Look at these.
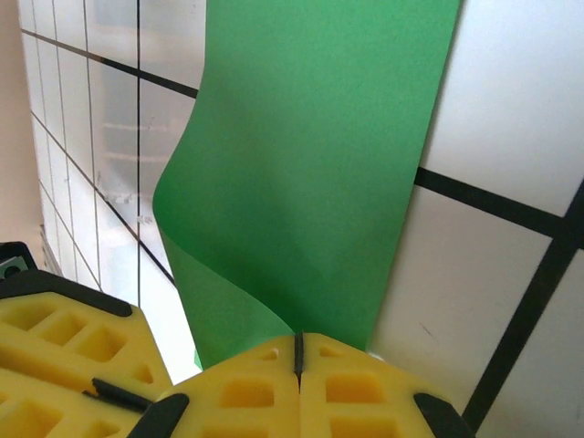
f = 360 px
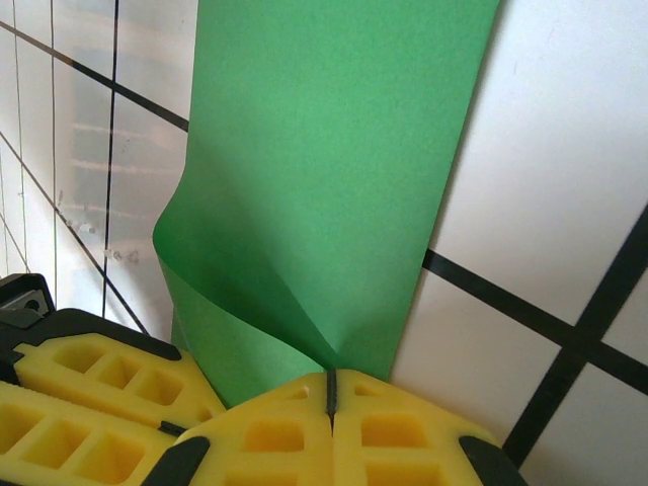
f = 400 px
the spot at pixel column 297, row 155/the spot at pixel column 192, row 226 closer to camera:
The spot at pixel column 297, row 155
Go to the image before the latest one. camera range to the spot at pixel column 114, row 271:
28.8 centimeters
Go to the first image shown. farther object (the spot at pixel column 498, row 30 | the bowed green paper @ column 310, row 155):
The bowed green paper @ column 310, row 155
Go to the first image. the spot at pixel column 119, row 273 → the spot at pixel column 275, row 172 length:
21.3 centimeters
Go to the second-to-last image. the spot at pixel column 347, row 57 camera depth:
8.8 centimeters
